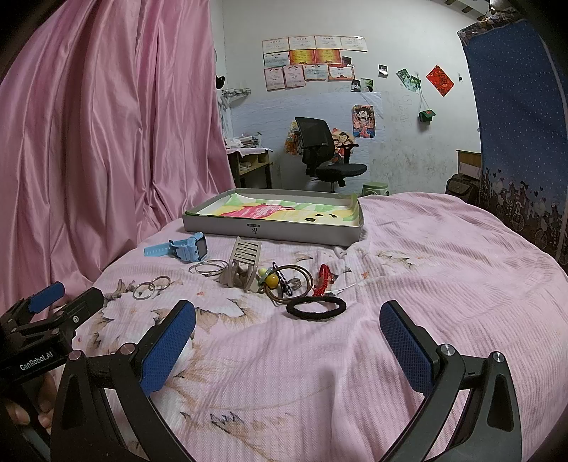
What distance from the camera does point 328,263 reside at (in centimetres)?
28.0

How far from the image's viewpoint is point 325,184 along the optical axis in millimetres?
2262

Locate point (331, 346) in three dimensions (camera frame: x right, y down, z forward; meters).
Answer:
(0.031, 0.073, 0.135)

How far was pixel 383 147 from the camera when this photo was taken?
2022 mm

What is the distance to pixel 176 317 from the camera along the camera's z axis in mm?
87

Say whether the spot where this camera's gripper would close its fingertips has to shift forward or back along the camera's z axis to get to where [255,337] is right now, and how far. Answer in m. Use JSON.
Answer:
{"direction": "forward", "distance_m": 0.022}

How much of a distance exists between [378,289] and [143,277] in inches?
11.14

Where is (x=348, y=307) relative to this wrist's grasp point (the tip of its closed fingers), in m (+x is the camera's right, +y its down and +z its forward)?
(0.058, 0.027, 0.063)

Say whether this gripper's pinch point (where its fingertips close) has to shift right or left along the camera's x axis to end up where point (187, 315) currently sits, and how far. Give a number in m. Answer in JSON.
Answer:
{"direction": "left", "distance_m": 0.051}

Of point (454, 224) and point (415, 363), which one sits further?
point (454, 224)

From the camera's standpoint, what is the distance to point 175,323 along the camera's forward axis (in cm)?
8.5

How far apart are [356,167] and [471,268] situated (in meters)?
1.724

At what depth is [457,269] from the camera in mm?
247

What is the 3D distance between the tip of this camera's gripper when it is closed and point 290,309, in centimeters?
6.6

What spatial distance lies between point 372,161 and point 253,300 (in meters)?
2.295

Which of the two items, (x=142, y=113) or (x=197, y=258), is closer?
(x=197, y=258)

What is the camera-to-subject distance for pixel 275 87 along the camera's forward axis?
1.894 meters

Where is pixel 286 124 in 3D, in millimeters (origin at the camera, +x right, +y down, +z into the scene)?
(6, -1202, 2051)

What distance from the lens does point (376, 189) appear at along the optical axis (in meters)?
1.966

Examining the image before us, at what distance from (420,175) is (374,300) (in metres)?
2.484

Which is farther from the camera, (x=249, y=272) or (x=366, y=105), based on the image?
(x=366, y=105)

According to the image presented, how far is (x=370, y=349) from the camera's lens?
139mm

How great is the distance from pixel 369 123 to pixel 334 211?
1985mm

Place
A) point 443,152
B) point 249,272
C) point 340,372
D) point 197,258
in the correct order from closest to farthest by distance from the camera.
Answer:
point 340,372
point 249,272
point 197,258
point 443,152

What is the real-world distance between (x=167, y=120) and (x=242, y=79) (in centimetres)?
148.6

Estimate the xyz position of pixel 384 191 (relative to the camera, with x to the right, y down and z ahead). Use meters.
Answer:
(0.982, -0.478, 1.968)

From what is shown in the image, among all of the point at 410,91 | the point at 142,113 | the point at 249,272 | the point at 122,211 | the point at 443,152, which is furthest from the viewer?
the point at 443,152
